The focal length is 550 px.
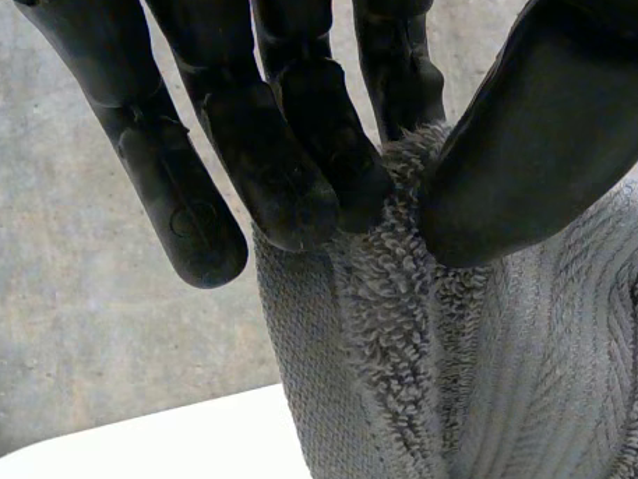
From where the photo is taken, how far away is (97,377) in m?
0.608

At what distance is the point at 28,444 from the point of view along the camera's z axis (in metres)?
0.595

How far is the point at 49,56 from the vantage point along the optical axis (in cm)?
60.6

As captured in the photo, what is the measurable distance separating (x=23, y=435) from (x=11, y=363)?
0.077 meters

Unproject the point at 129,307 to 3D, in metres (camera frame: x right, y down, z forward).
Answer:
(-0.206, 0.075, 0.613)

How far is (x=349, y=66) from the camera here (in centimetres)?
64.4

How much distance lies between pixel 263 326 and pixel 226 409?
10.2 centimetres

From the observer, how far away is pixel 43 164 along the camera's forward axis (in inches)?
23.78

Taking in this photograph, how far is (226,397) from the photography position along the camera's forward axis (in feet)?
2.034

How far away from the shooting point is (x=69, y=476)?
0.484 metres

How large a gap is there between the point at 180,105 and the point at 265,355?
0.960 ft

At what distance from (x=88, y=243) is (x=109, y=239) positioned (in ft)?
0.071

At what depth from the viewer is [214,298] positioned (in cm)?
62.4

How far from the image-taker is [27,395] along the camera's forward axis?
0.599 metres

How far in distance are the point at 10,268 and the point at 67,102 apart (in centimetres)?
18.4

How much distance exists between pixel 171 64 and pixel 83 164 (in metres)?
0.141

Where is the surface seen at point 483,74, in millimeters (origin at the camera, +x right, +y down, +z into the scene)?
(202, -202, 669)

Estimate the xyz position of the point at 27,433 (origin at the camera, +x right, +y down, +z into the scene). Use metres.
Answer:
(-0.310, 0.208, 0.597)
